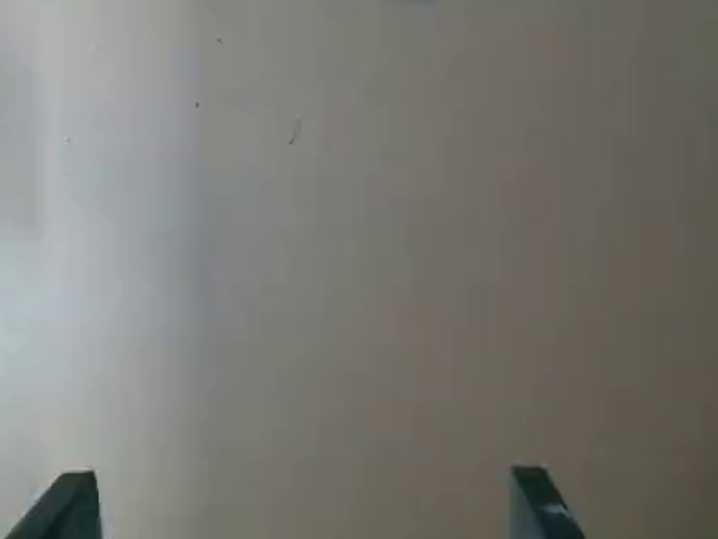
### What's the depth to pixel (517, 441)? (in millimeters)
Depth: 634 mm.

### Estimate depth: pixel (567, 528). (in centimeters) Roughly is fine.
I'd estimate 12 cm.

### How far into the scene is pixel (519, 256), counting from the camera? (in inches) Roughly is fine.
It's 24 in away.

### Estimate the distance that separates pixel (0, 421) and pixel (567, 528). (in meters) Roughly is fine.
Best guess: 0.65 m.

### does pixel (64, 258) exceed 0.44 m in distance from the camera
Yes

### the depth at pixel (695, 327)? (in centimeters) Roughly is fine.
Roughly 61 cm.

